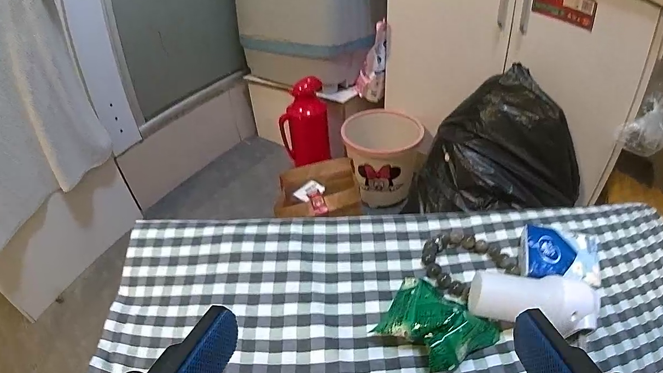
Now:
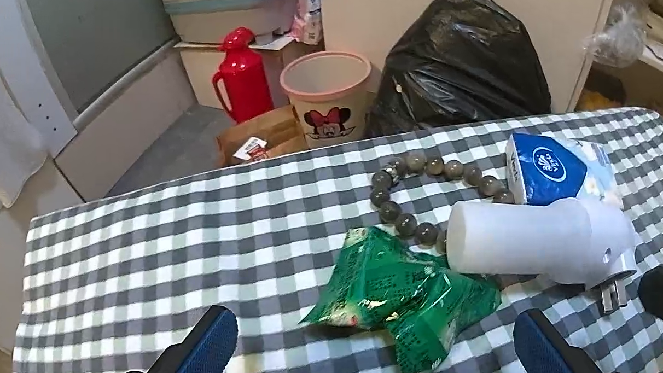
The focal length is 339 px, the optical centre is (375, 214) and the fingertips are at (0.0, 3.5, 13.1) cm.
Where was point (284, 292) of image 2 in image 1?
[357, 313]
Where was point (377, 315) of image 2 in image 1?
[420, 333]
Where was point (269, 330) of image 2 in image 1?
[344, 335]
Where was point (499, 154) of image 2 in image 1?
[516, 237]
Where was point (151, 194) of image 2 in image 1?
[257, 227]
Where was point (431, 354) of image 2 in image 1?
[450, 360]
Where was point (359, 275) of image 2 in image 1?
[411, 308]
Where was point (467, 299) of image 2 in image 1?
[477, 332]
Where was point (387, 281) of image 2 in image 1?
[429, 312]
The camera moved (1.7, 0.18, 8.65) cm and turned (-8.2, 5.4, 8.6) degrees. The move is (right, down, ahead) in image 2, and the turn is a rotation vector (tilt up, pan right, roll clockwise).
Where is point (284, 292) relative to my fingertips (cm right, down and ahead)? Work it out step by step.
Match in image 1: (357, 313)
Lens distortion: too large to triangulate
Depth by eye ≈ 15.8 cm
Right of the camera ≈ -4.4 cm
Down from the camera ≈ 3.8 cm
From the fingertips = (right, down, depth) - fingertips = (-4.4, 3.8, 15.8) - (0.0, 3.5, 13.1) = (-4.4, 0.3, 2.7) cm
Between the fingers? no
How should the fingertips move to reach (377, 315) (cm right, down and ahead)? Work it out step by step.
Match in image 1: (420, 333)
Lens distortion: too large to triangulate
Depth by eye ≈ 12.8 cm
Right of the camera = (x - centre x) * depth / focal length = (377 - 375) * 12.8 / 339 = 0.1 cm
Down from the camera = (y - centre y) * depth / focal length = (315 - 214) * 12.8 / 339 = 3.8 cm
From the fingertips = (right, down, depth) - fingertips = (0.1, 3.8, 12.8) - (0.0, 3.5, 13.1) = (0.1, 0.3, -0.3) cm
Between the fingers? yes
